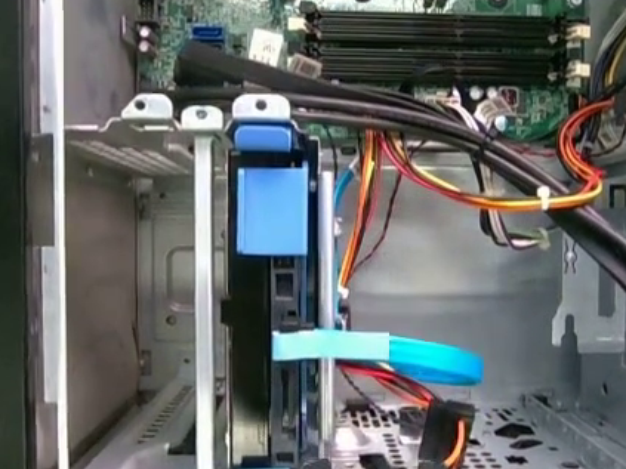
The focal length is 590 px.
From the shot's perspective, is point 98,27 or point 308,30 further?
point 308,30

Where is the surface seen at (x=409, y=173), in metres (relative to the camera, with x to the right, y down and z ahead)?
(0.042, -0.026, 0.256)

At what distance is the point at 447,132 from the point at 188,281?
0.165 meters

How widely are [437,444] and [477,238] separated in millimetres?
170

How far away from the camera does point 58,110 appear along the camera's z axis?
16.9cm

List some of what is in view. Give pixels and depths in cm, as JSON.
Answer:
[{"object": "disk", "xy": [273, 210], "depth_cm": 17.8}]

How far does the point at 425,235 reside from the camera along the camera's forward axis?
0.338 m

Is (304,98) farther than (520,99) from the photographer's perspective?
No

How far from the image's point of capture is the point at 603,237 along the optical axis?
232 mm

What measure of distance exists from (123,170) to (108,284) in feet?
0.187

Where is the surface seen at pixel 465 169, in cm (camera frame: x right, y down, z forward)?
(8.8, -3.7, 33.4)

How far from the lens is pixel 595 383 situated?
12.18 inches

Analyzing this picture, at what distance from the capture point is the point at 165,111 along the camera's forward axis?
178mm

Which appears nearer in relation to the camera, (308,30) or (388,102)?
(388,102)

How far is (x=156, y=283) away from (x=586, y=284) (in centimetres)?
22.8

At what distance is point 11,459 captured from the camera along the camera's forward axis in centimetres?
16.1

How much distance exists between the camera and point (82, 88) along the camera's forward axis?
0.247m

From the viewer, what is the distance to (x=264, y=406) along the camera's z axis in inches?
7.23
